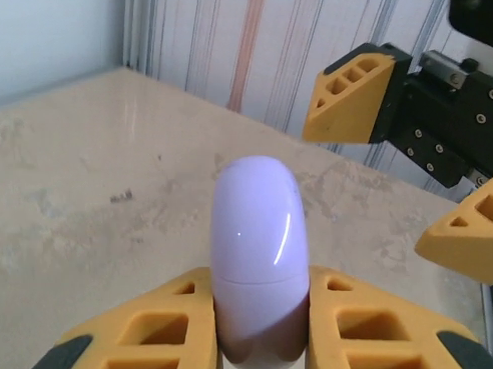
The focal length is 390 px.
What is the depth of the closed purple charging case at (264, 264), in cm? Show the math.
Physical size ≈ 1.9 cm
Endpoints: (210, 264), (309, 264)
Apparent size = 309 - 210 = 99 px
Depth = focal length · physical size / apparent size = 390 · 1.9 / 99 = 7.5 cm
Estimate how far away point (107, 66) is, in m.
0.900
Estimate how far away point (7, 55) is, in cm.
66.6
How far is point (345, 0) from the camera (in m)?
0.655
